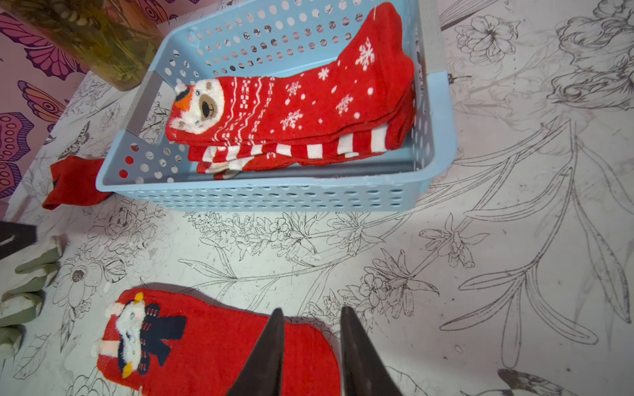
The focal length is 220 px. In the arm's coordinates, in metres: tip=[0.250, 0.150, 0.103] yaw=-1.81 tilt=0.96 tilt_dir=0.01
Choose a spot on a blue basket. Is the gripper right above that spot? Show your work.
Blue basket: pixel (212, 47)
Going straight down, the gripper lands at: (353, 316)
Offset right in the picture ≈ -0.149 m
Offset up in the picture ≈ 0.291 m
Picture right, in the arm's axes = (cos(yaw), sin(yaw)) = (cos(-1.81), sin(-1.81)) = (-0.237, -0.972)
Picture up, in the arm's axes = (-sin(yaw), cos(yaw)) = (0.972, -0.237)
Move = offset right × picture right + offset up × picture up = -0.149 × (-0.237, -0.972) + 0.291 × (0.972, -0.237) = (0.318, 0.076) m
New position = tip + move = (0.250, 0.150) + (0.318, 0.076) = (0.568, 0.226) m
Distance to move = √(0.318² + 0.076²) = 0.327 m
Lined up (within 0.02 m)? 0.327 ≥ 0.02, so no
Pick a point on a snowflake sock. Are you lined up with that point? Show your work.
Snowflake sock: pixel (342, 98)
Going straight down, the gripper lands at: (353, 316)
Offset right in the picture ≈ 0.015 m (as if seen from straight overhead; perspective puts the point's pixel left of the landing spot)
Offset up in the picture ≈ 0.147 m
Picture right, in the arm's axes = (cos(yaw), sin(yaw)) = (cos(-1.81), sin(-1.81)) = (-0.237, -0.972)
Picture up, in the arm's axes = (-sin(yaw), cos(yaw)) = (0.972, -0.237)
Move = offset right × picture right + offset up × picture up = 0.015 × (-0.237, -0.972) + 0.147 × (0.972, -0.237) = (0.139, -0.049) m
New position = tip + move = (0.250, 0.150) + (0.139, -0.049) = (0.389, 0.101) m
Distance to move = √(0.139² + (-0.049)²) = 0.147 m
Lined up (within 0.02 m)? 0.147 ≥ 0.02, so no
